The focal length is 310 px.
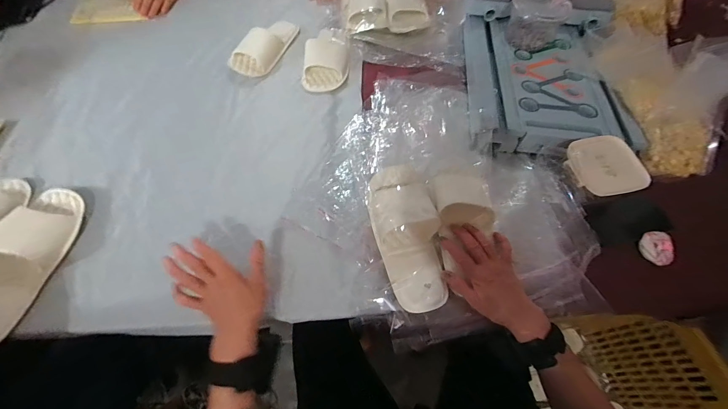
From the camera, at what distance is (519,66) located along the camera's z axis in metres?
0.69

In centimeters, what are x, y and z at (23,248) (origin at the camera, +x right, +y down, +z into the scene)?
(-51.3, 6.6, 47.1)

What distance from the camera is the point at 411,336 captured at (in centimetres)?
44.6

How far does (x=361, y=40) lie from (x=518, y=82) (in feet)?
1.36

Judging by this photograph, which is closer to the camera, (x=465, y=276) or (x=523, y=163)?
(x=465, y=276)

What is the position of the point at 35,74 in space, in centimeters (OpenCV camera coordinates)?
(-76.9, -30.5, 73.2)

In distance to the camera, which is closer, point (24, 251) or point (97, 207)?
point (24, 251)

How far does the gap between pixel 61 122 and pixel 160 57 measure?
10.70 inches

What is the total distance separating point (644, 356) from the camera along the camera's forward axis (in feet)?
2.94

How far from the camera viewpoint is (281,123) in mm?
690

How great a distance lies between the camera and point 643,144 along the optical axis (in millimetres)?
612

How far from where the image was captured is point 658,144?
600 mm

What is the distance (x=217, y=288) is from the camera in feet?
1.35

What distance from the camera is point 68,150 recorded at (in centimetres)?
61.6

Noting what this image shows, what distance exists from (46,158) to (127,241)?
0.912 feet

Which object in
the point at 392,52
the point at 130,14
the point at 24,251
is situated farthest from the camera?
the point at 130,14

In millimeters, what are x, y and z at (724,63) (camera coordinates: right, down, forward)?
(588, -229, 510)

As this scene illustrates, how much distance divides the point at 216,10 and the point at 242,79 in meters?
0.37

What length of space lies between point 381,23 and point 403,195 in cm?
60.1

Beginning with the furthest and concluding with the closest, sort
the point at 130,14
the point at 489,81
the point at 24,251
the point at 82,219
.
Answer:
the point at 130,14 → the point at 489,81 → the point at 82,219 → the point at 24,251

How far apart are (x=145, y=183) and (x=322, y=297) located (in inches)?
15.87

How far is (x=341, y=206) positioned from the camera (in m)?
0.55

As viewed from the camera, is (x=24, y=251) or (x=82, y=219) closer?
(x=24, y=251)
